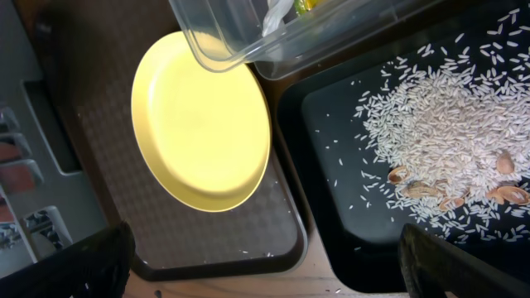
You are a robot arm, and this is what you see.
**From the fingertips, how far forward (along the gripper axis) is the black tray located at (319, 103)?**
0.164 meters

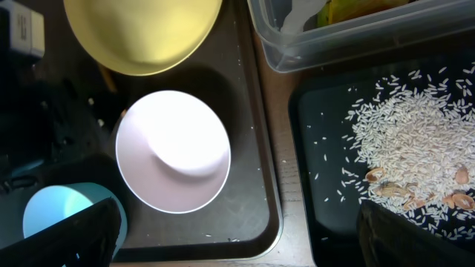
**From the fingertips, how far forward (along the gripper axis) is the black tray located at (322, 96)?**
0.162 meters

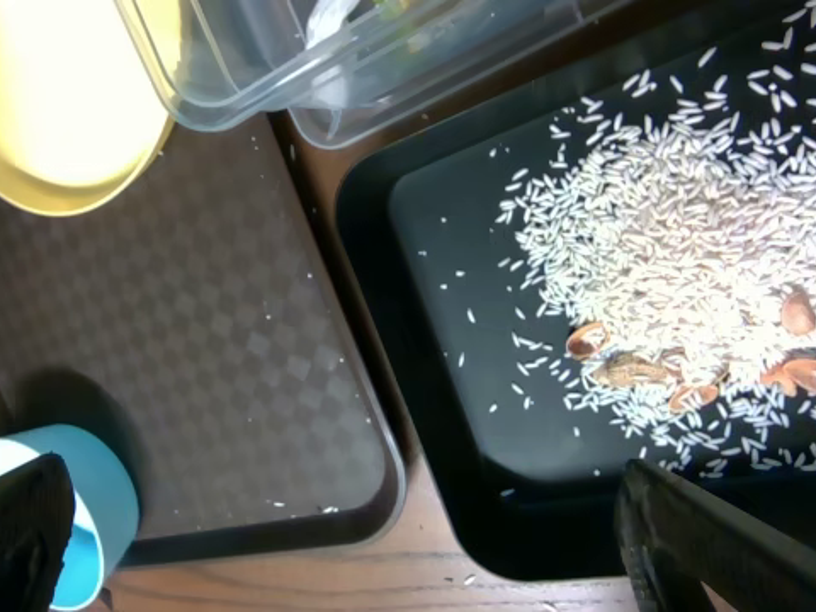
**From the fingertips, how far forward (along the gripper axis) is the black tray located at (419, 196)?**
0.167 meters

